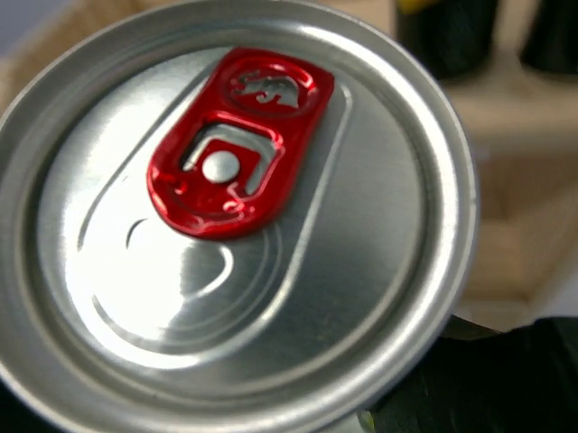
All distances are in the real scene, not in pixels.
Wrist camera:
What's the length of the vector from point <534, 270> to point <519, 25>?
Straight line: 20.4 centimetres.
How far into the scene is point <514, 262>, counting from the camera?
Its depth is about 34.9 centimetres.
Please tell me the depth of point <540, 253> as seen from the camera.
29.9 centimetres.
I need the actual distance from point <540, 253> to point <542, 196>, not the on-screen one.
That's roughly 4.9 centimetres.
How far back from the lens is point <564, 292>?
31.6 centimetres or so.
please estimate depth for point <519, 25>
Somewhere near 22.1 centimetres.
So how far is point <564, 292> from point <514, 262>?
Straight line: 4.8 centimetres.
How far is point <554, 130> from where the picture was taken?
Around 19.5 centimetres.
